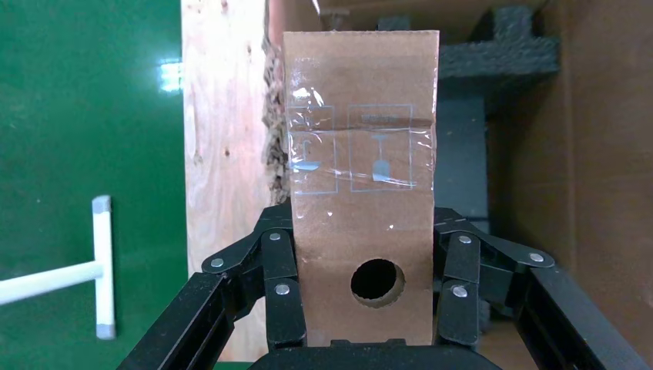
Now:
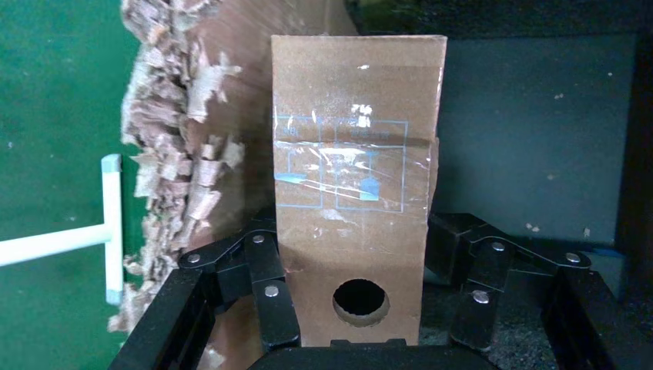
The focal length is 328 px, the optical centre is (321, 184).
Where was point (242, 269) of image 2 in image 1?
on the gripper
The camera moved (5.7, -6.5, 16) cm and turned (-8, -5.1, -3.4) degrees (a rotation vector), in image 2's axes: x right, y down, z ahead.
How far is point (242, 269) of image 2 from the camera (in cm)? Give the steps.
Match in image 1: it moves with the camera, so can't triangulate
Depth by eye ~ 11.3 cm
